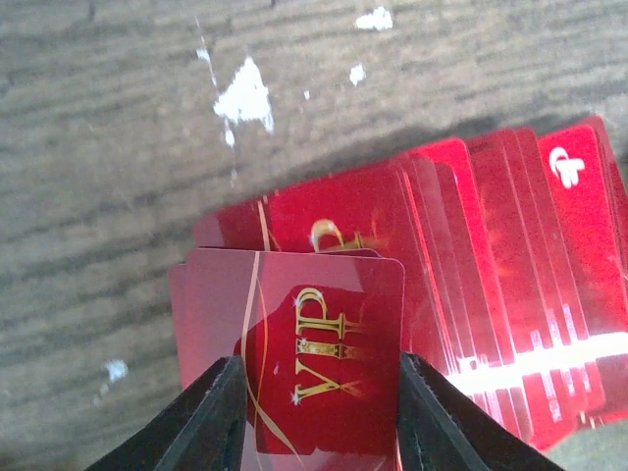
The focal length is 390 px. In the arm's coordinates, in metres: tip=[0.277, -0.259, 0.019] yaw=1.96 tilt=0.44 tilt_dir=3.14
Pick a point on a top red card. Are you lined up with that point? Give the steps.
Top red card: at (324, 342)
Going straight down, the gripper lands at: (320, 379)
Gap right in the image ≈ 0.000 m
Gap up in the image ≈ 0.010 m
Image right, in the arm's axes = (cos(yaw), sin(yaw)) = (cos(1.96), sin(1.96)) = (-0.379, 0.925)
Image up, in the arm's axes = (-sin(yaw), cos(yaw)) = (-0.925, -0.379)
Move = gap right × image right + gap up × image up = 0.000 × (-0.379, 0.925) + 0.010 × (-0.925, -0.379) = (-0.009, -0.004) m
Goal = tip + move = (0.277, -0.259) + (-0.009, -0.004) = (0.268, -0.263) m
Distance to move = √((-0.009)² + (-0.004)²) = 0.010 m
Lined up (within 0.02 m)? 0.010 < 0.02, so yes
